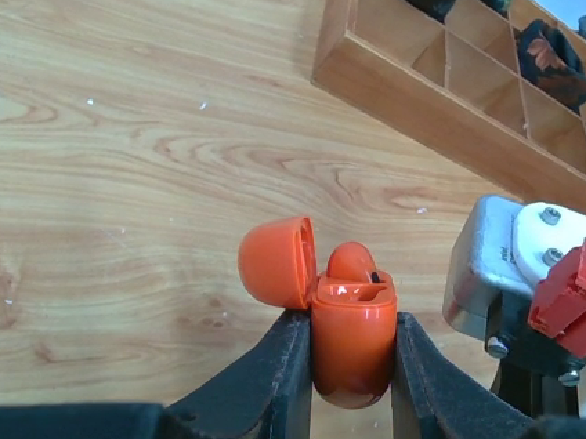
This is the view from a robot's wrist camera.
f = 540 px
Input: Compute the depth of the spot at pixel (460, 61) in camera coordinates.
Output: About 46.1 cm.
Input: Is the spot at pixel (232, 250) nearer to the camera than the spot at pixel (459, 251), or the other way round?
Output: The spot at pixel (459, 251).
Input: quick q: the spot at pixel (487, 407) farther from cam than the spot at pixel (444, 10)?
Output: No.
